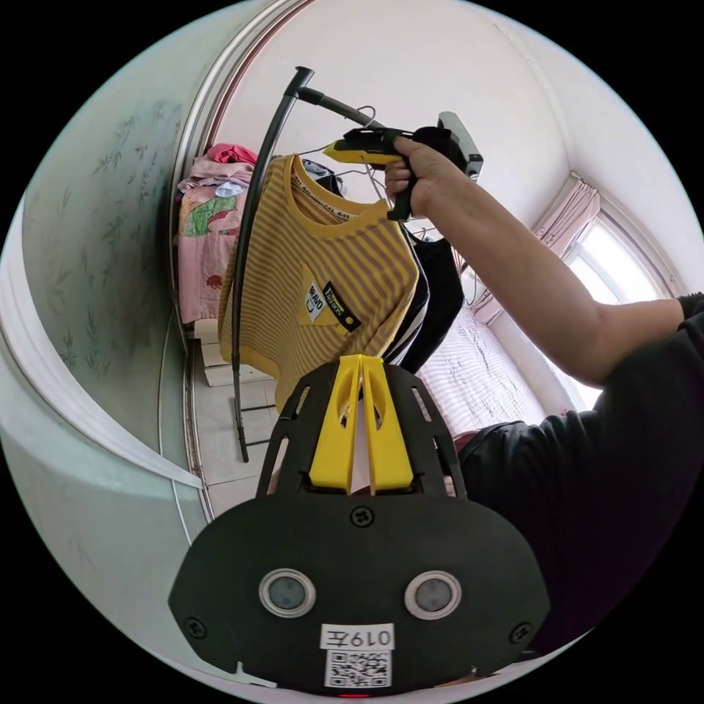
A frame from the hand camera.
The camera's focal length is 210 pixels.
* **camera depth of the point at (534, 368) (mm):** 1913
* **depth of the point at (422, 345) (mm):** 487
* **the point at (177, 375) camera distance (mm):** 936
